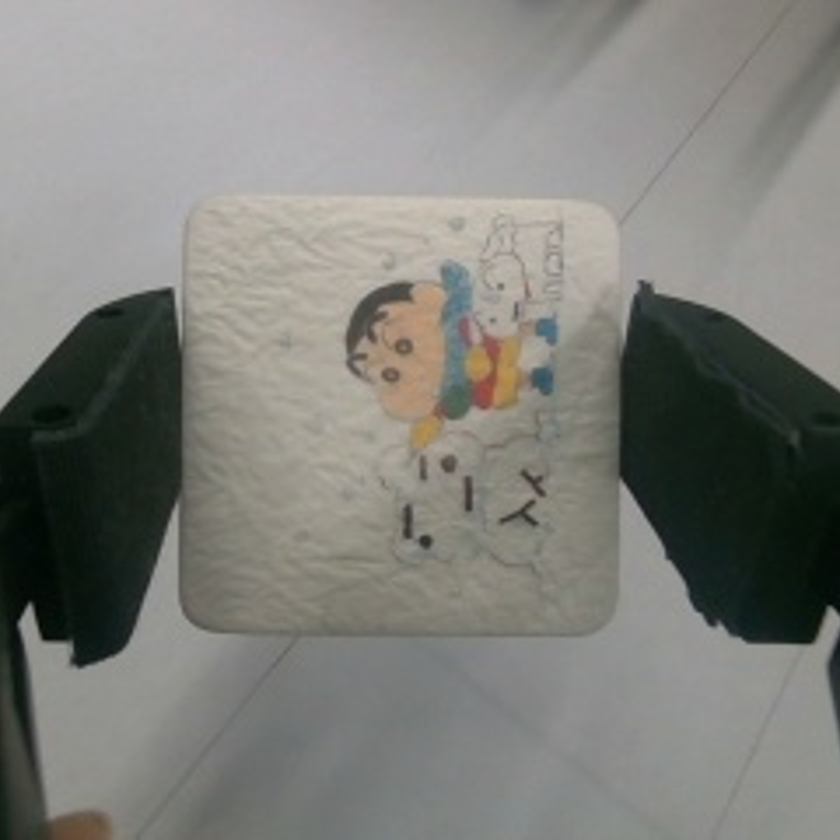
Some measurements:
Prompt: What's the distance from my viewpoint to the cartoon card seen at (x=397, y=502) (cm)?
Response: 8.7 cm

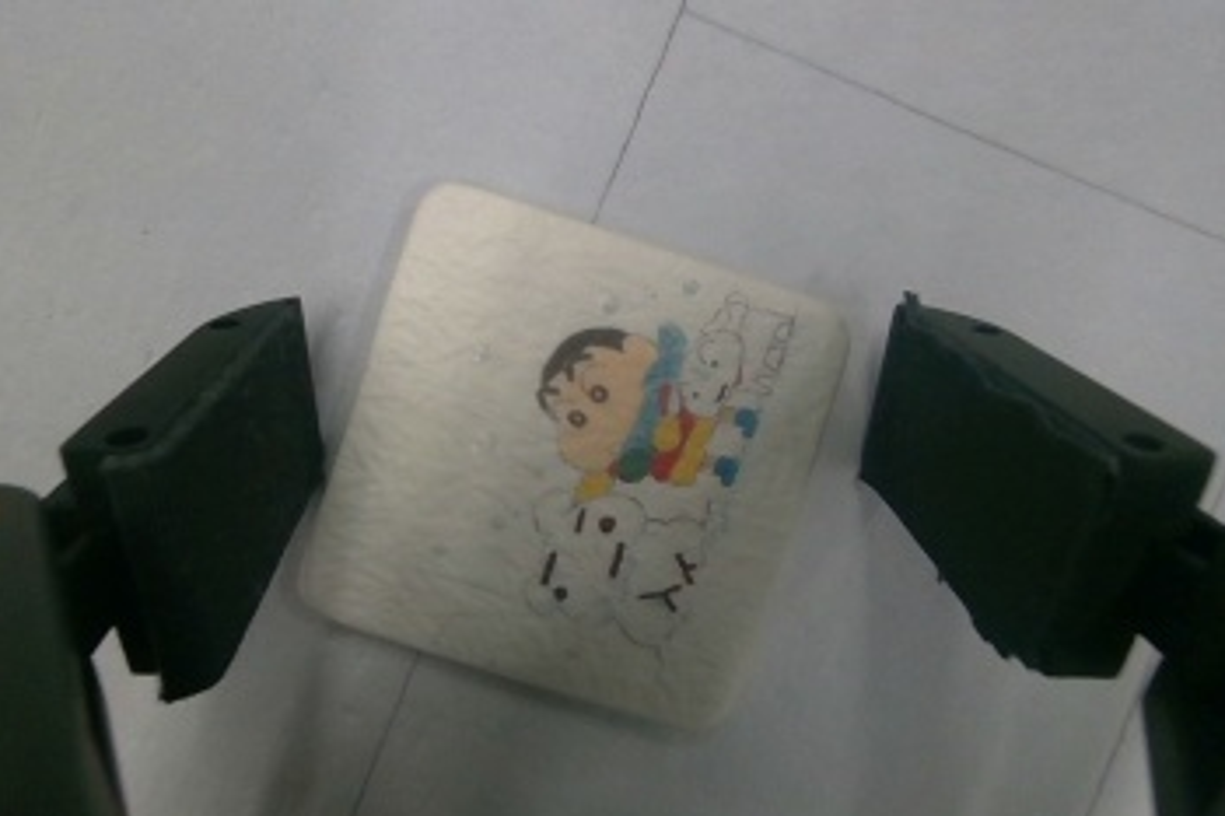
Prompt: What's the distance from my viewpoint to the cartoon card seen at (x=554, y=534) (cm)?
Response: 9.5 cm

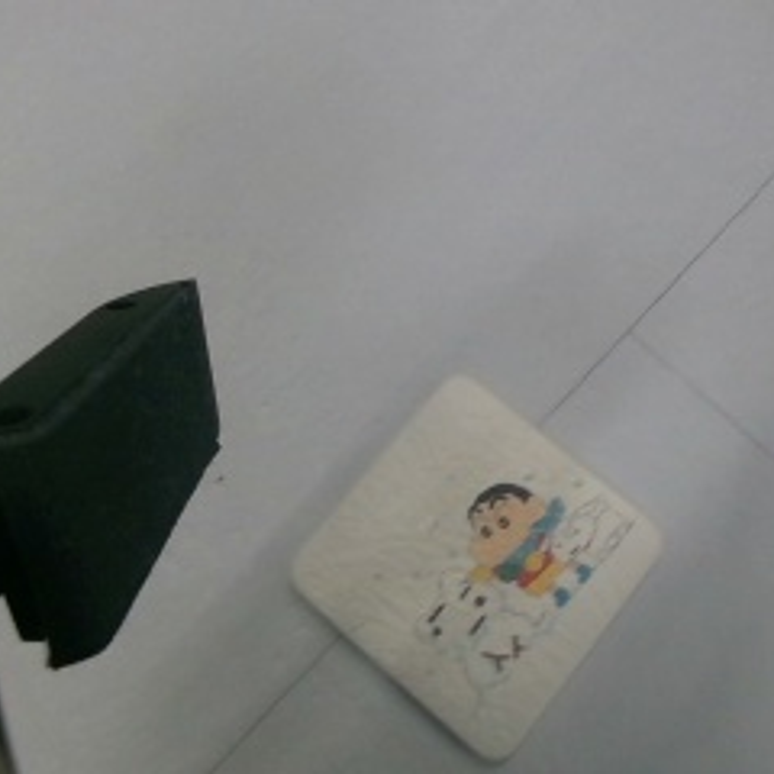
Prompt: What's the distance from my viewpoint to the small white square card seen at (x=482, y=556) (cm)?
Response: 14.2 cm

